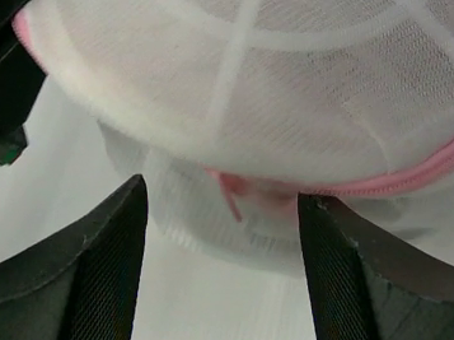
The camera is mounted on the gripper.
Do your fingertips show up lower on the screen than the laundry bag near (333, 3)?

yes

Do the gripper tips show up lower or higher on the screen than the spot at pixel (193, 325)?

higher

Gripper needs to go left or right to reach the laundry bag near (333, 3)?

right

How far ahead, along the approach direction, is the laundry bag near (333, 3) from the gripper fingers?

2.0 cm

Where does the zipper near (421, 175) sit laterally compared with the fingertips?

4.9 cm right

